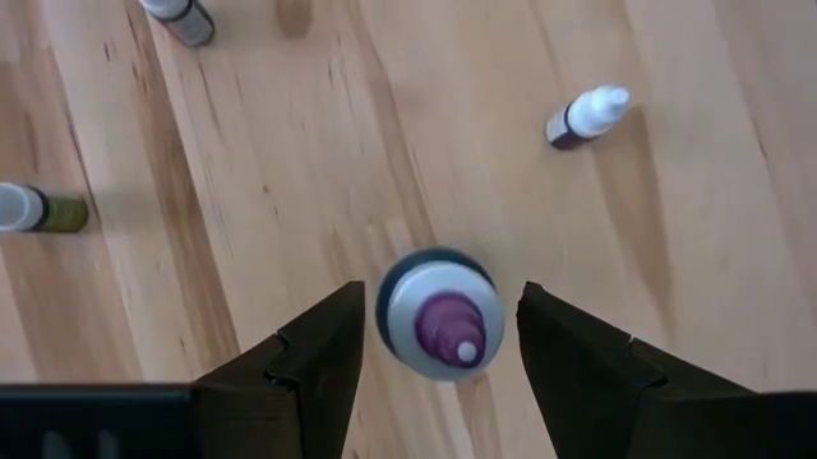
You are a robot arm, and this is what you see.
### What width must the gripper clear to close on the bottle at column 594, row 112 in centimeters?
1.7

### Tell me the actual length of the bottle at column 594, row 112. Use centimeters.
4.1

